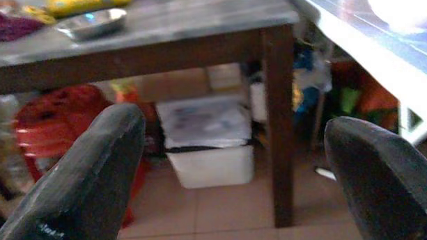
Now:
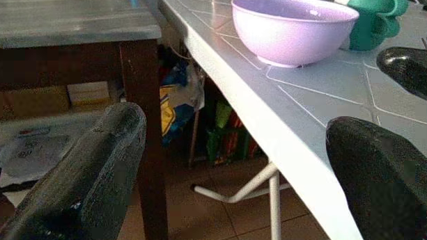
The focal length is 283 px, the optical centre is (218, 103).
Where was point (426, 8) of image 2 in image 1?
out of view
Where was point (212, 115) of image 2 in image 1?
[336, 101]
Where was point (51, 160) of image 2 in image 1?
[199, 131]
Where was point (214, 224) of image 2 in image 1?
[338, 205]
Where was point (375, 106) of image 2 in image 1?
out of view
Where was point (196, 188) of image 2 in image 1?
[318, 170]
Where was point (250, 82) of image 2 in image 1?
[384, 45]
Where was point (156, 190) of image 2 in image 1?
[286, 159]
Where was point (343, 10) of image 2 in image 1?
out of view
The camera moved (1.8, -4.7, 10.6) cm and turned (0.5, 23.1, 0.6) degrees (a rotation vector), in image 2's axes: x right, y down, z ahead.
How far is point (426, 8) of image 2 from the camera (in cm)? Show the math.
Match in image 1: out of view, so can't triangulate
Depth ≈ 72.2 cm
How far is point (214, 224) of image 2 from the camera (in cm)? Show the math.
Match in image 1: (338, 205)
Lens distortion: small
With the camera's turn undone = (338, 205) rotated by (-0.5, -23.1, -0.6) degrees = (219, 199)
Parallax in y = 199 − 224 = -25 px
Pixels from centre = 199 − 103 = 96 px
Depth = (focal length × move down − pixels from centre × move ahead) ÷ parallax = (283 × (-4.7) − 96 × 10.6) ÷ (-25) = (-1330.1 − 1017.6) ÷ (-25) = -2347.7 ÷ (-25) = 93.9 cm
